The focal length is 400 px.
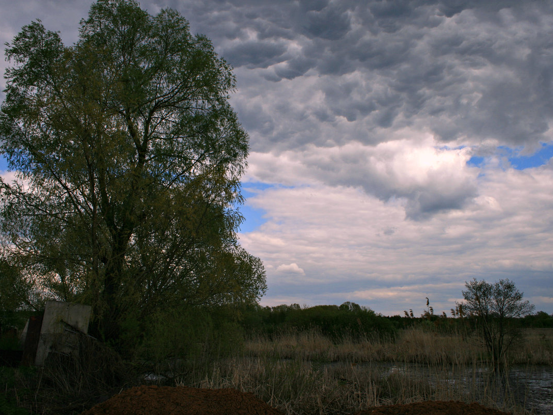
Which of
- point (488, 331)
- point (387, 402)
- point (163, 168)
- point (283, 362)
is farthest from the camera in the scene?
point (163, 168)

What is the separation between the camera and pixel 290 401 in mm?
6176

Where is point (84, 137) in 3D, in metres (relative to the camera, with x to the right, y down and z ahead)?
(-5.45, -1.98, 11.62)

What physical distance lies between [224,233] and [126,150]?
4114 mm

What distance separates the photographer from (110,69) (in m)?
14.9

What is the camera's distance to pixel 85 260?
1207 cm

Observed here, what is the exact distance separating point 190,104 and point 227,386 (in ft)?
39.9

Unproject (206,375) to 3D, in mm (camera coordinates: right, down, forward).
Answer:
(-1242, 2982, 7217)

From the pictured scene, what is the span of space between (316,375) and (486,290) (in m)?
6.85

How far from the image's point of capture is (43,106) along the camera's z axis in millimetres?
12256

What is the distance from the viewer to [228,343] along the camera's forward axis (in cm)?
1002

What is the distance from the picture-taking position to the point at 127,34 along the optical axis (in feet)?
53.4

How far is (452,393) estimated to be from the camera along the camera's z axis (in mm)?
6247

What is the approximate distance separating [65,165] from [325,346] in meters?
11.5

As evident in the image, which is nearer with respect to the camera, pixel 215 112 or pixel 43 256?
pixel 43 256

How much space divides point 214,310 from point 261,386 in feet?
18.4

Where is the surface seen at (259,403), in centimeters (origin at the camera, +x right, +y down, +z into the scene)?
(-22, 256, 527)

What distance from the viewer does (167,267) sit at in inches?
437

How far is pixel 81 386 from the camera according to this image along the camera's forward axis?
24.8ft

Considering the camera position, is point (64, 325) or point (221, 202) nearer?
point (64, 325)

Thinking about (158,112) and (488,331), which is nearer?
(488,331)

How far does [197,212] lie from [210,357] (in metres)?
4.25

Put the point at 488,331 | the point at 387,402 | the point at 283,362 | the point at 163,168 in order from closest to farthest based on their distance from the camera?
the point at 387,402 < the point at 283,362 < the point at 488,331 < the point at 163,168
